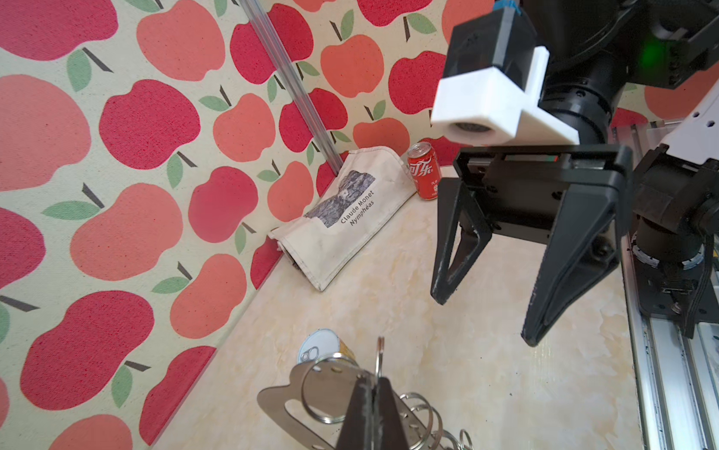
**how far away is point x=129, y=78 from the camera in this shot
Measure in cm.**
57.0cm.

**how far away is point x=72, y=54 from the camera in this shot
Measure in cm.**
50.9cm.

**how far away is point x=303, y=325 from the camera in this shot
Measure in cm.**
59.3cm.

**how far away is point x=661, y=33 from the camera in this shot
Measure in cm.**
17.6cm.

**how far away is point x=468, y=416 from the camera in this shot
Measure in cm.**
36.5cm.

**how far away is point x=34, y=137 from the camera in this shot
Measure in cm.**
47.4cm.

